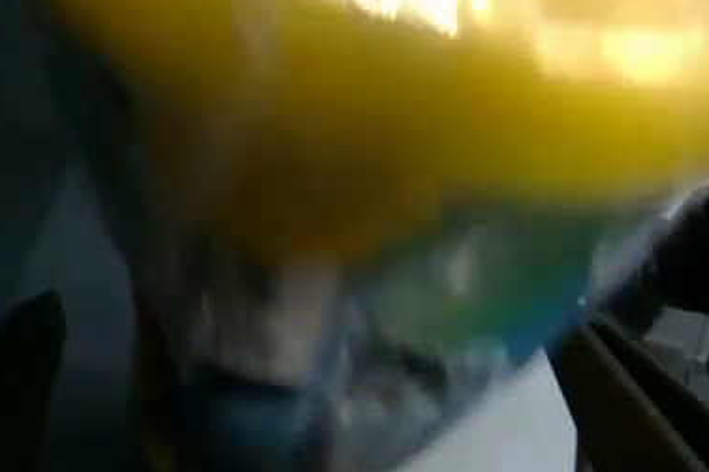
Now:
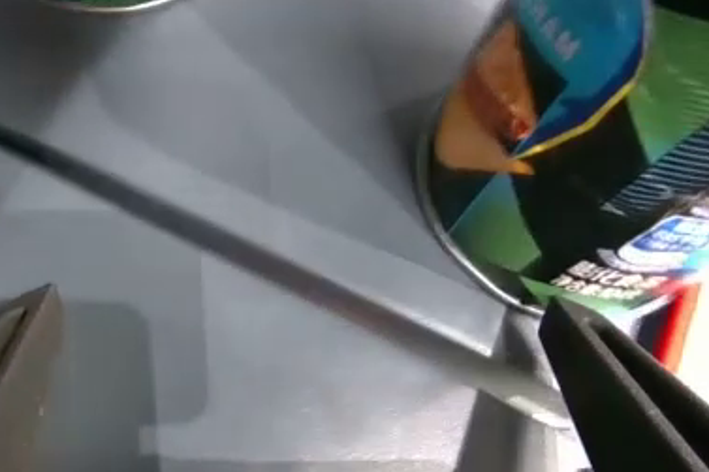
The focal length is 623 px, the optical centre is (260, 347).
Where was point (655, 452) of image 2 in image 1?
on the gripper
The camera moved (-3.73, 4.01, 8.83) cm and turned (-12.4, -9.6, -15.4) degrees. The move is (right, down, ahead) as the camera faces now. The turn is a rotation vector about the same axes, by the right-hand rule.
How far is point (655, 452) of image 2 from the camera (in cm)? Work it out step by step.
Same point in image 1: it moves with the camera, so can't triangulate
Depth by eye ≈ 9.1 cm
